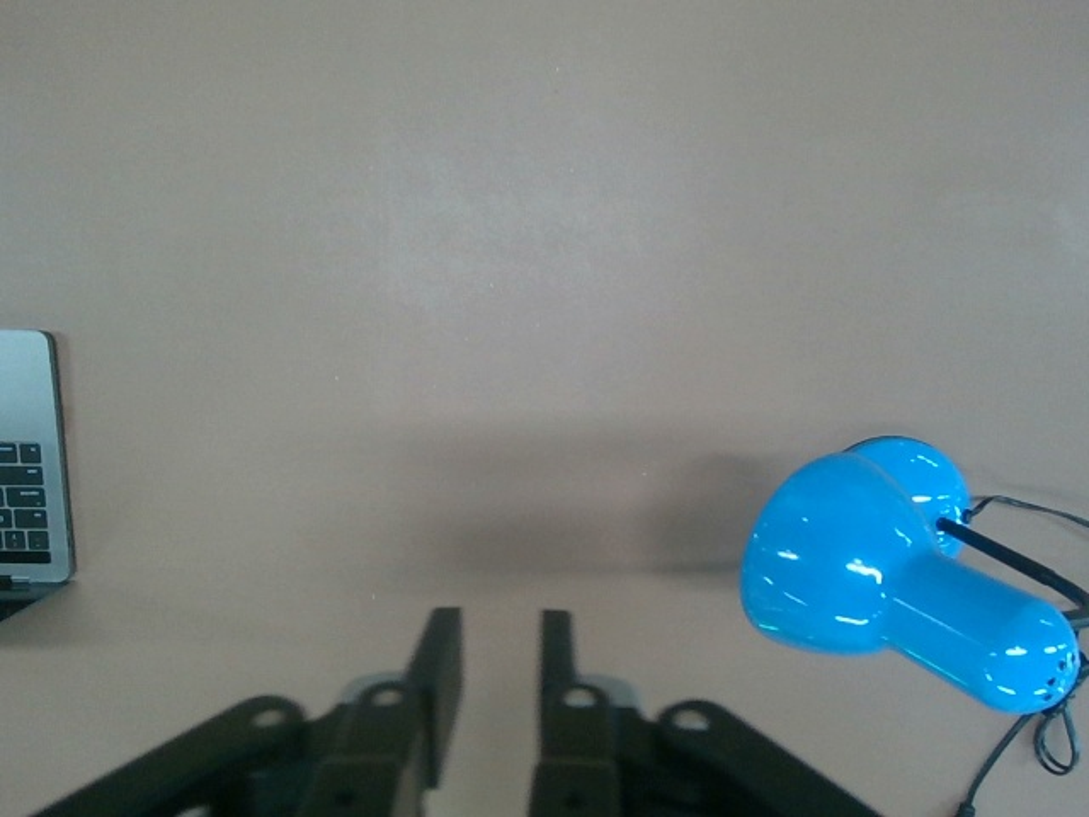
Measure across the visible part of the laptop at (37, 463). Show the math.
Physical size ~ 22.6 cm
Endpoints: (37, 331), (37, 599)
Size in pixels = 599 - 331 = 268 px
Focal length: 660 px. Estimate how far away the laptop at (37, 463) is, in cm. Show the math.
Distance from the camera = focal length * physical size / size in pixels = 660 * 22.6 / 268 = 55.7 cm
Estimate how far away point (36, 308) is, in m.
0.53
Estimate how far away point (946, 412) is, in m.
0.56
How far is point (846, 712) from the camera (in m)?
0.59
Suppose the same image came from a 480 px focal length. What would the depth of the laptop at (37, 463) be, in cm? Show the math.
Distance from the camera = focal length * physical size / size in pixels = 480 * 22.6 / 268 = 40.5 cm
